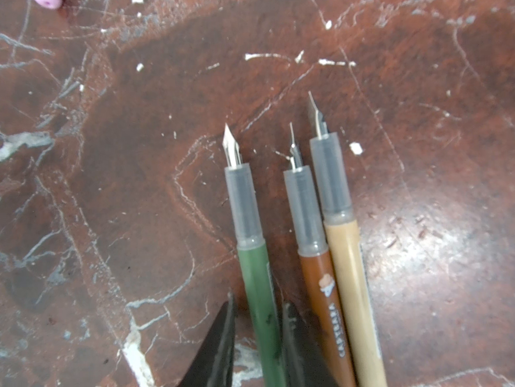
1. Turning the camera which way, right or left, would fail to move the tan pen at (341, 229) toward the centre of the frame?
left
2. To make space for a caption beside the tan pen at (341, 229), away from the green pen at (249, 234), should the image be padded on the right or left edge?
right
